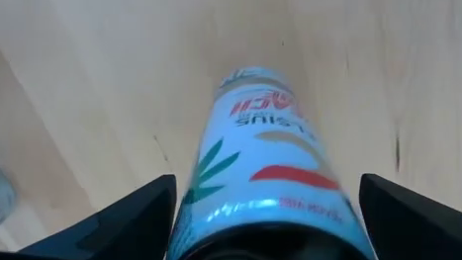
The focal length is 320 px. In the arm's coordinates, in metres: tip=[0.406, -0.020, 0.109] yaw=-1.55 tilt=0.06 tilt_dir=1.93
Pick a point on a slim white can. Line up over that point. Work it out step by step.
Slim white can: pixel (267, 197)
Going straight down, the gripper lands at: (263, 187)
Offset right in the image ≈ -0.001 m
Offset up in the image ≈ 0.016 m, after correcting for the viewing angle (in raw pixels, the point is below the landing spot)
Image right, in the arm's axes = (cos(yaw), sin(yaw)) = (cos(-1.55), sin(-1.55)) = (0.021, -1.000)
Image up, in the arm's axes = (-sin(yaw), cos(yaw)) = (1.000, 0.021)
Move = offset right * image right + offset up * image up = -0.001 * (0.021, -1.000) + 0.016 * (1.000, 0.021) = (0.016, 0.001) m
New position = tip + move = (0.406, -0.020) + (0.016, 0.001) = (0.422, -0.019) m
Length of the move = sqrt(0.016^2 + 0.001^2) = 0.016 m
Already lined up (within 0.02 m)? 0.016 < 0.02, so yes
